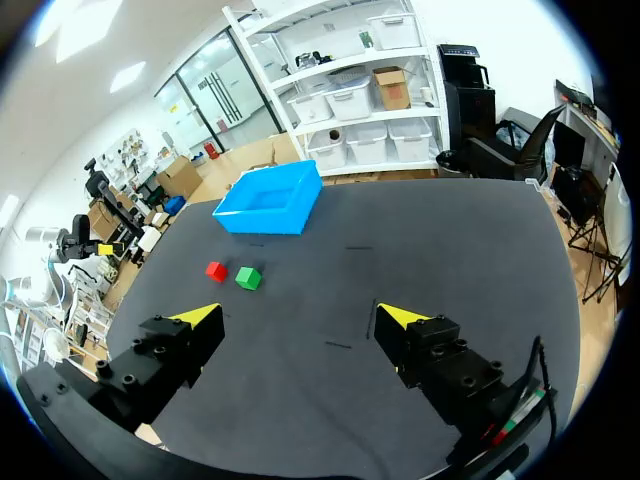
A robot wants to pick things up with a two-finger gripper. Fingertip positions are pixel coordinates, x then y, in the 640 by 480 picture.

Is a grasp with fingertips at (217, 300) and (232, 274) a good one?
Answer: No

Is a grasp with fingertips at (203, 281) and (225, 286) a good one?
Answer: No

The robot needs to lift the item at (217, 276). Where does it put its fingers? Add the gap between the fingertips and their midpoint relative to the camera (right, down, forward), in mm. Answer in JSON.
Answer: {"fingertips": [[211, 283], [227, 263]], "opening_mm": 56, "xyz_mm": [-189, 86, 419]}

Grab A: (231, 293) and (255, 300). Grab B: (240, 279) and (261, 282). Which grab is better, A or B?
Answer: B

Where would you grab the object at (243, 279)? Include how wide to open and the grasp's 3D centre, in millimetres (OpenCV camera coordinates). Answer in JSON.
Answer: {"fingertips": [[244, 294], [257, 268]], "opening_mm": 56, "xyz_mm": [-104, 88, 372]}

